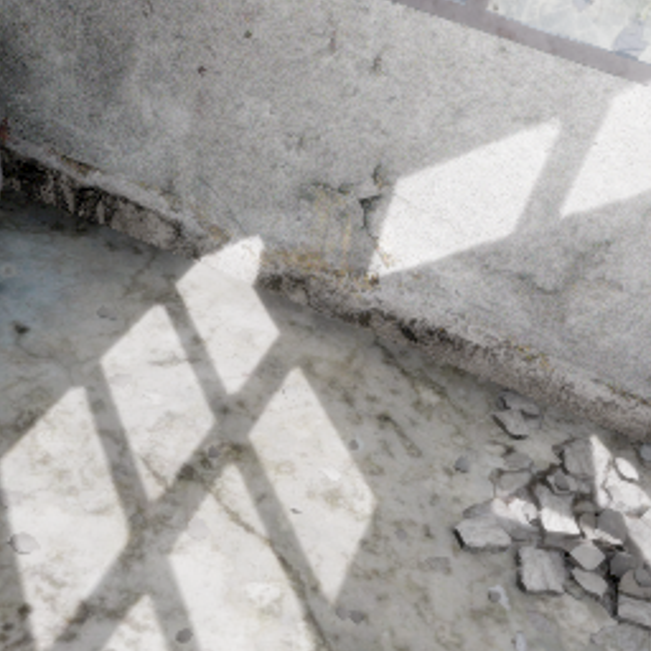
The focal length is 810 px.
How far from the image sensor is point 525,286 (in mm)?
6766

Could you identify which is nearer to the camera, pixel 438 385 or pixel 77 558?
pixel 77 558

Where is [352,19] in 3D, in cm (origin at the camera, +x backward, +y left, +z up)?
(-623, -16, 212)

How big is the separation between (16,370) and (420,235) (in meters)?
3.36

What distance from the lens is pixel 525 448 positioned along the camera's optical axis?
21.8 ft

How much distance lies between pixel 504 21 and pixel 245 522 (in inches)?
150

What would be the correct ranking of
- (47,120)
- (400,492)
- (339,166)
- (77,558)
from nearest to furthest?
(77,558) < (400,492) < (339,166) < (47,120)

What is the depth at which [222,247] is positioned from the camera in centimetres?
754

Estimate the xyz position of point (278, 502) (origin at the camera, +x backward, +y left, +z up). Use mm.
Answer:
(-5547, 340, -1257)

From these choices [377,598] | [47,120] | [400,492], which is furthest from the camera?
[47,120]

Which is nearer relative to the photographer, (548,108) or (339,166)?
(548,108)

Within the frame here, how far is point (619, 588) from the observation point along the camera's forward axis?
548 centimetres

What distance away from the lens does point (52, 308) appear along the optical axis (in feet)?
21.9

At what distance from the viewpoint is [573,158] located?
244 inches

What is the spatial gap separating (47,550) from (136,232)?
3.74m

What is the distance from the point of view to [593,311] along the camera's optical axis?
263 inches

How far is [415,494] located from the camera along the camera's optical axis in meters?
5.93

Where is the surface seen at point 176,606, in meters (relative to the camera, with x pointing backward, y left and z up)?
(-4.67, 0.91, -1.71)

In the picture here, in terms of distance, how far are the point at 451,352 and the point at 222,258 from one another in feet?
7.36

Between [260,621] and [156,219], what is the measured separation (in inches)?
164

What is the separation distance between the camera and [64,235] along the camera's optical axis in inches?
298

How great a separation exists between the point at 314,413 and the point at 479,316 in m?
1.69
